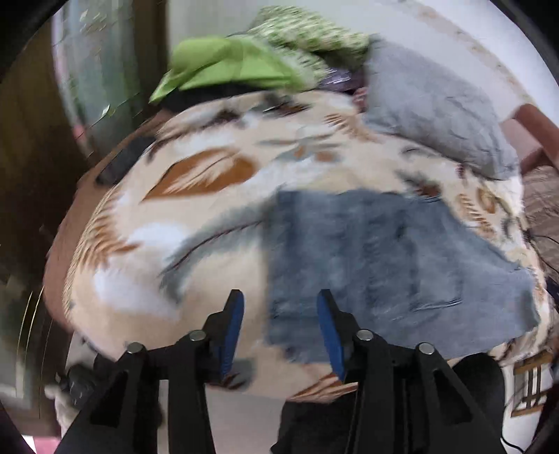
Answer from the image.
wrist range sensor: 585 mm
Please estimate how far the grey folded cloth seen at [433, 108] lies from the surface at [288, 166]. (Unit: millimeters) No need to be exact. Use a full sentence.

The Euclidean distance from the grey folded cloth seen at [433, 108] to the surface at [288, 166] measures 504 mm.

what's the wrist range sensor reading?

the wrist range sensor reads 585 mm.

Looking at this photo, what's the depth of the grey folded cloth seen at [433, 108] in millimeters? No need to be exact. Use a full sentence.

The grey folded cloth seen at [433, 108] lies at roughly 400 mm from the camera.

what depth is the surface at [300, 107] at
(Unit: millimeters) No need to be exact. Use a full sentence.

The z-distance from the camera to the surface at [300, 107] is 475 mm.

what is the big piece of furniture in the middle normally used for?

sleeping or resting on

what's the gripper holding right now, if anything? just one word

nothing

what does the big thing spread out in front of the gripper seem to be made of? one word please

fabric

